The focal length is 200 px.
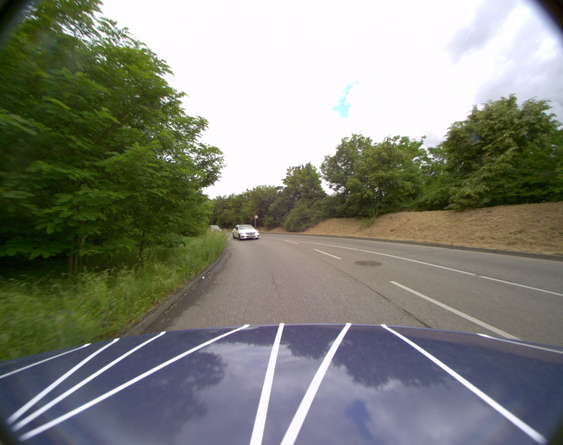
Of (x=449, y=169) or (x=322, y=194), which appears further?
(x=322, y=194)

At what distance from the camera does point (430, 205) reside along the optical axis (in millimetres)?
14847

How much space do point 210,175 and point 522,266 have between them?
1045 cm

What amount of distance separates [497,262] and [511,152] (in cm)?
843

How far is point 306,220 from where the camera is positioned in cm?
2535

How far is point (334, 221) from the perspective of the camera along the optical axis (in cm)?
2222

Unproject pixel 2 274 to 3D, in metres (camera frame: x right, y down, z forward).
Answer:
(-6.83, 1.22, 4.82)

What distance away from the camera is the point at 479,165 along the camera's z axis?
41.3 ft

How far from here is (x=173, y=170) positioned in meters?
4.82

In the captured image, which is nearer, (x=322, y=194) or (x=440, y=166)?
(x=440, y=166)

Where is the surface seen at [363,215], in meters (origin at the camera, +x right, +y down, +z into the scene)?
(8.27, -0.94, 20.16)

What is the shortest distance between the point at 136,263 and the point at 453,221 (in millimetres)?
15908

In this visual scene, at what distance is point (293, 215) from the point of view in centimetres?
2503

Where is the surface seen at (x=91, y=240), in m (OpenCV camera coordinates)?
(-3.58, 0.29, 3.69)

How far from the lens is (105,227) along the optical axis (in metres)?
4.32

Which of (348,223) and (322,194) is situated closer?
(348,223)

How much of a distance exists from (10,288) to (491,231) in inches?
649

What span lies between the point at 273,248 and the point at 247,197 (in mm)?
37785

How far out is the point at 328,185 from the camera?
2338 centimetres

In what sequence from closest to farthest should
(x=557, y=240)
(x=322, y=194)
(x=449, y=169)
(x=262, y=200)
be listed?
(x=557, y=240)
(x=449, y=169)
(x=322, y=194)
(x=262, y=200)

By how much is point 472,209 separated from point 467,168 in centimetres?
405

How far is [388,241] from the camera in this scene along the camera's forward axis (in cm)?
1203

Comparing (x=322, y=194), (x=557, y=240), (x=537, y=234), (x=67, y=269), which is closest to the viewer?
(x=67, y=269)
